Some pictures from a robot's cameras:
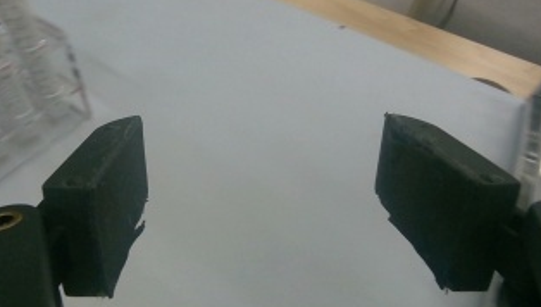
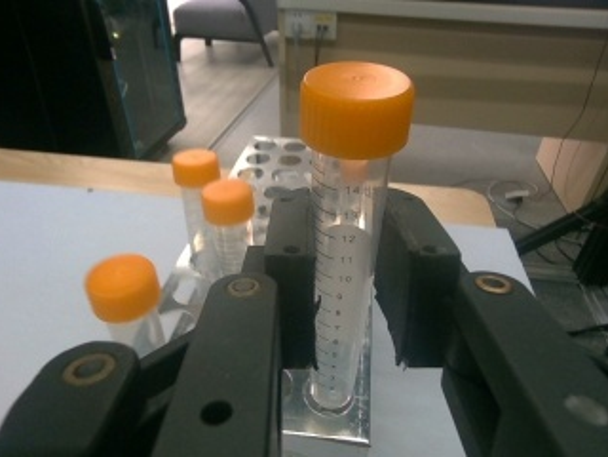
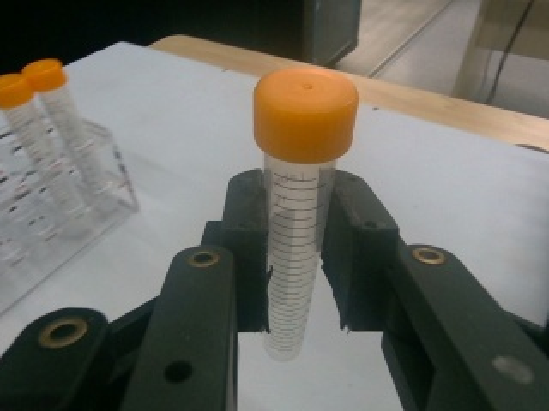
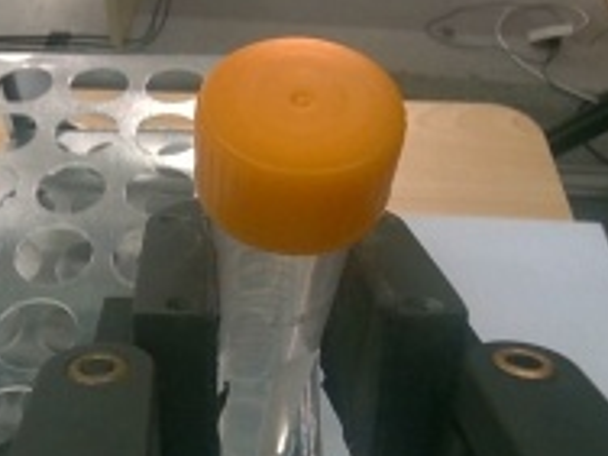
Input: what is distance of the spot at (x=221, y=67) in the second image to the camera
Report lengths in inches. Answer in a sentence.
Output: The distance from the camera to the spot at (x=221, y=67) in the second image is 126.4 inches.
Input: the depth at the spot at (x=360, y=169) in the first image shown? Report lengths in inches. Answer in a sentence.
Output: Judging by eye, the spot at (x=360, y=169) in the first image shown is 10.7 inches from the camera.
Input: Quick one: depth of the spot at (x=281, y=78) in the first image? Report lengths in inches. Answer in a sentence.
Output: Measured from the camera, the spot at (x=281, y=78) in the first image is 12.8 inches away.
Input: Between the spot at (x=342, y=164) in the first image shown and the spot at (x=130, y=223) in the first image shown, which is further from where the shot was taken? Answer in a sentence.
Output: For the spot at (x=130, y=223) in the first image shown versus the spot at (x=342, y=164) in the first image shown, the deeper object is the spot at (x=342, y=164) in the first image shown.
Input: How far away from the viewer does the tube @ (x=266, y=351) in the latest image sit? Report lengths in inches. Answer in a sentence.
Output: The picture puts the tube @ (x=266, y=351) in the latest image at a depth of 3.4 inches.
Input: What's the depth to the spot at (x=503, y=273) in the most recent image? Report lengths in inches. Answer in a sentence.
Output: The range from the camera to the spot at (x=503, y=273) in the most recent image is 10.8 inches.
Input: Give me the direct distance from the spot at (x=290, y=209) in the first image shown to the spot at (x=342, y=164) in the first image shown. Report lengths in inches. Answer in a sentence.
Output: From the spot at (x=290, y=209) in the first image shown to the spot at (x=342, y=164) in the first image shown it is 2.2 inches.
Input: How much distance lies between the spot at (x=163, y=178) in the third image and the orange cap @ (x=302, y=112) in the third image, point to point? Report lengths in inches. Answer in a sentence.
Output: In the real scene, the spot at (x=163, y=178) in the third image and the orange cap @ (x=302, y=112) in the third image are separated by 11.0 inches, point to point.
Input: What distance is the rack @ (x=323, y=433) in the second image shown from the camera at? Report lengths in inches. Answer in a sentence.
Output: From the lens, the rack @ (x=323, y=433) in the second image shown is about 5.6 inches away.
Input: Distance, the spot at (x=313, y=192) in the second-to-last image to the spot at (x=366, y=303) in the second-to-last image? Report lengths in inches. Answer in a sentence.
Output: The distance separating the spot at (x=313, y=192) in the second-to-last image and the spot at (x=366, y=303) in the second-to-last image is roughly 1.1 inches.
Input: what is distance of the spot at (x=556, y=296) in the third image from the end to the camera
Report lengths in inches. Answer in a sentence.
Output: Along the camera's viewing axis, the spot at (x=556, y=296) in the third image from the end is 49.1 inches out.
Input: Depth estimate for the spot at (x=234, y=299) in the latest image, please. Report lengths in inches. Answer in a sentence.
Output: Seen from the camera, the spot at (x=234, y=299) in the latest image lies at a depth of 3.2 inches.
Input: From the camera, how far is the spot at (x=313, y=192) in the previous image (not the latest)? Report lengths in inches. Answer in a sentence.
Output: The depth of the spot at (x=313, y=192) in the previous image (not the latest) is 3.1 inches.
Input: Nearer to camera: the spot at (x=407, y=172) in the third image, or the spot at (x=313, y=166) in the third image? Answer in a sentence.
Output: In the depth comparison of the spot at (x=407, y=172) in the third image and the spot at (x=313, y=166) in the third image, the closer one is the spot at (x=313, y=166) in the third image.
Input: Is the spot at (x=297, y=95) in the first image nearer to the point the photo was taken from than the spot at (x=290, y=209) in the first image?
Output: no
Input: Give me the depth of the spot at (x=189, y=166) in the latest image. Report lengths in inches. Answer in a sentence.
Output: The range from the camera to the spot at (x=189, y=166) in the latest image is 7.6 inches.
